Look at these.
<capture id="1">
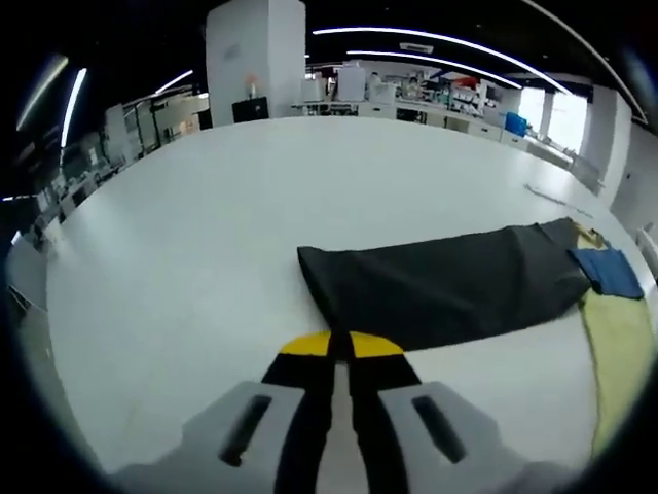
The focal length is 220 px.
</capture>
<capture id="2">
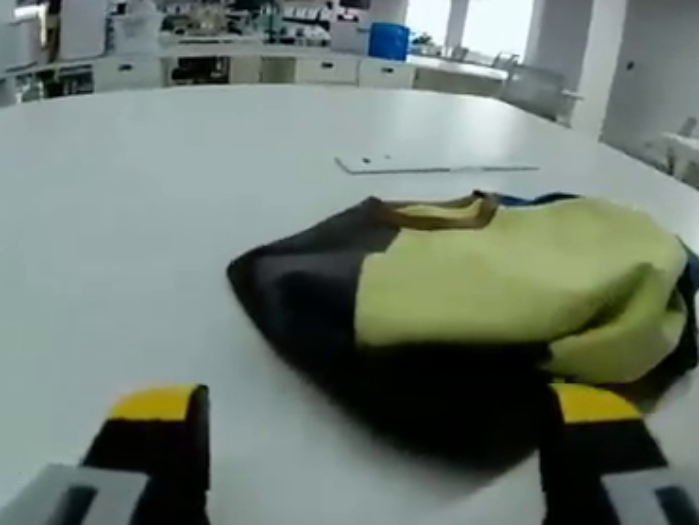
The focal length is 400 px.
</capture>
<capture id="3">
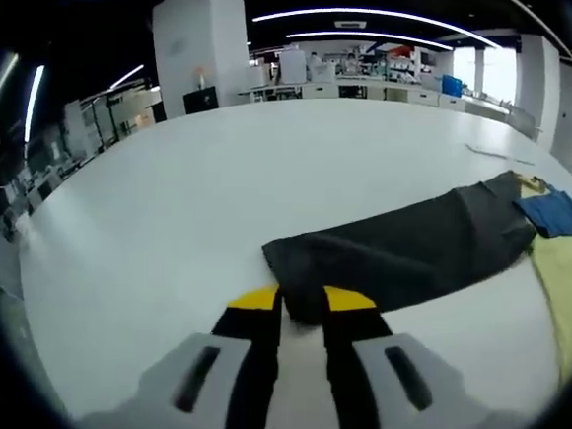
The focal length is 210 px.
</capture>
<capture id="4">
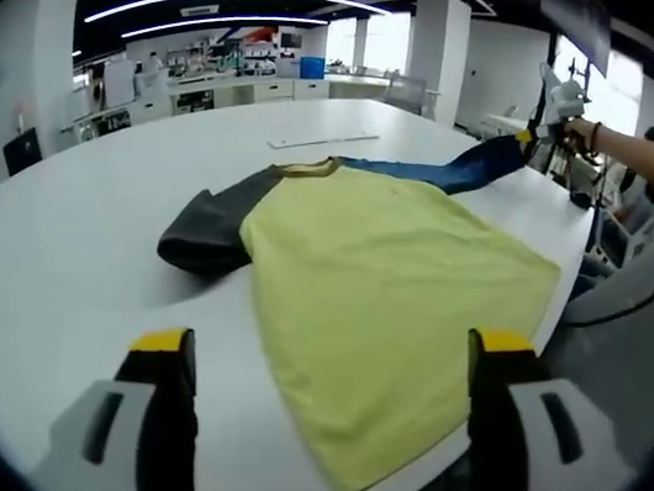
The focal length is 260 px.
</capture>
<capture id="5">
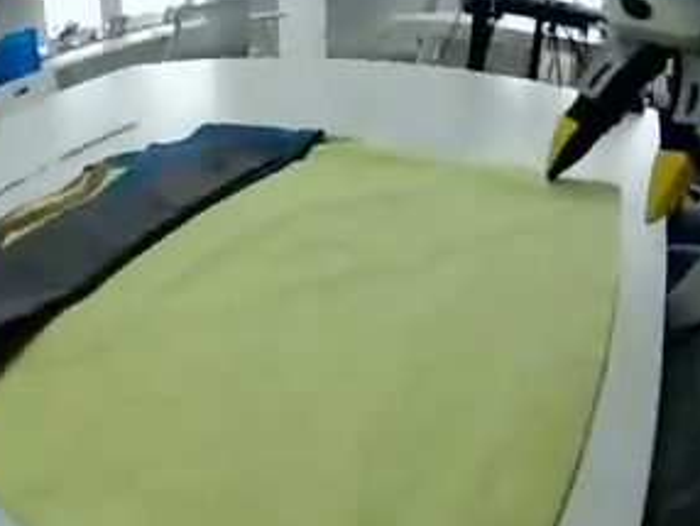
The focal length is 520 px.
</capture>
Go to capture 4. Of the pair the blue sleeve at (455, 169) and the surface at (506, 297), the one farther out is the blue sleeve at (455, 169).
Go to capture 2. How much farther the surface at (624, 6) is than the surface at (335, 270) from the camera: two hundred eighty-eight centimetres.
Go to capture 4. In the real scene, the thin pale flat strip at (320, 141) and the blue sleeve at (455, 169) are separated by thirty-two centimetres, point to point.
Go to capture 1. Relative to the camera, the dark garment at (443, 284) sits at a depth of sixteen centimetres.
